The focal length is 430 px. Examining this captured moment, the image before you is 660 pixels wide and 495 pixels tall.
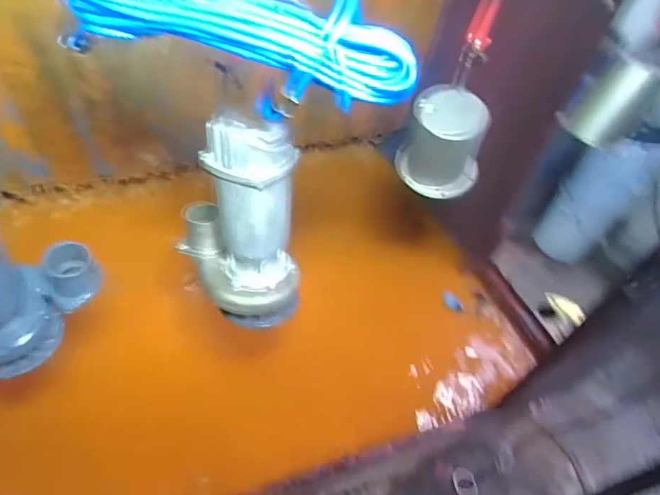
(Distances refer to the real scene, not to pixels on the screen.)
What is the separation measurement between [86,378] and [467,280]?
135.8cm

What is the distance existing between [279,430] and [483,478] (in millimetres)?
914

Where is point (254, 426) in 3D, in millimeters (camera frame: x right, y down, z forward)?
(-212, 495, 1165)

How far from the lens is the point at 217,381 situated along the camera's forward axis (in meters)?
1.185

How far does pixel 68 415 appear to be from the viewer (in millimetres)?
1061

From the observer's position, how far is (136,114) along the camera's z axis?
1.352 meters

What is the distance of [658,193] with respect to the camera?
2031 mm

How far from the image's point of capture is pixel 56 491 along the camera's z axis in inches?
39.23

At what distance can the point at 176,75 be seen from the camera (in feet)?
4.180

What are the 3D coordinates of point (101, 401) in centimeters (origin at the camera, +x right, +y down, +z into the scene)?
(-60.9, 41.0, 109.3)

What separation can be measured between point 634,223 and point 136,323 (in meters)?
2.252

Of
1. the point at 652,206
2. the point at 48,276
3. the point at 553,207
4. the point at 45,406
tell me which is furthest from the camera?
the point at 553,207

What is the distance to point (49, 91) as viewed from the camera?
1.157 meters

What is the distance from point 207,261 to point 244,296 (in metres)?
0.108

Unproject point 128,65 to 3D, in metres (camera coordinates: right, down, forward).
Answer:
(-0.577, -0.517, 1.194)

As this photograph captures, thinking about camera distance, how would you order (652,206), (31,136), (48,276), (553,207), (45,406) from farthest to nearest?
1. (553,207)
2. (652,206)
3. (31,136)
4. (45,406)
5. (48,276)

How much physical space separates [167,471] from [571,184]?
2239 millimetres

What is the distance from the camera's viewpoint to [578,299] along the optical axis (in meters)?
1.934

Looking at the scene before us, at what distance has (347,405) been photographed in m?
1.127

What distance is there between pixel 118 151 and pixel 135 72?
0.348m

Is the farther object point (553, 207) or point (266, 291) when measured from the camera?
point (553, 207)

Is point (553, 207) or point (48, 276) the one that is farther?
point (553, 207)

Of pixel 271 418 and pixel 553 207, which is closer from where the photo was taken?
pixel 271 418
